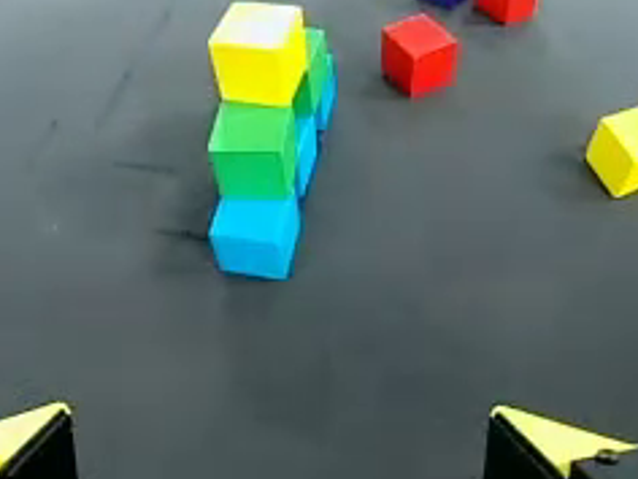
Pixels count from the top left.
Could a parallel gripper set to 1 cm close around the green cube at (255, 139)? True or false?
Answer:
false
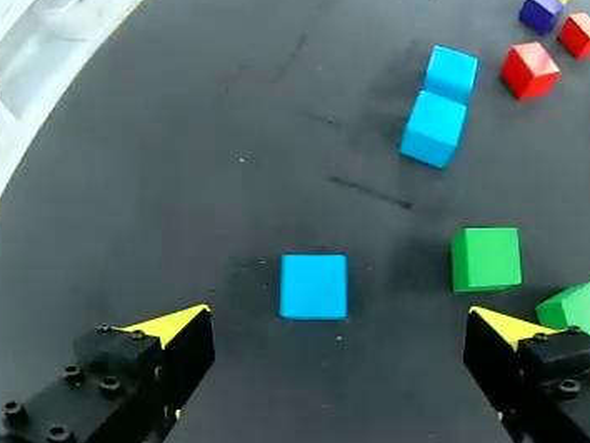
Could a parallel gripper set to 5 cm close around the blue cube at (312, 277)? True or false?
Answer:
true
